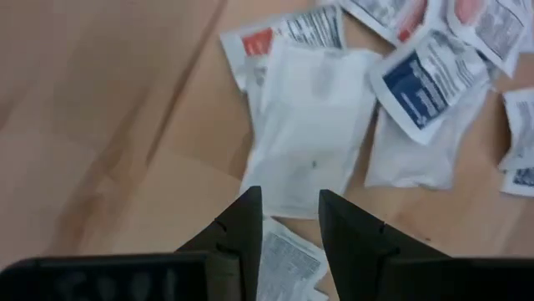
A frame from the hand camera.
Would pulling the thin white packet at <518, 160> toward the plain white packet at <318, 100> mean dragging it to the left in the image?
yes

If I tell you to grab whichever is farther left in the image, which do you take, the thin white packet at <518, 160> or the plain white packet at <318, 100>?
the plain white packet

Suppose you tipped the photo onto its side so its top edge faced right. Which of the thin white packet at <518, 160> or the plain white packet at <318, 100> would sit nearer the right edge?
the plain white packet

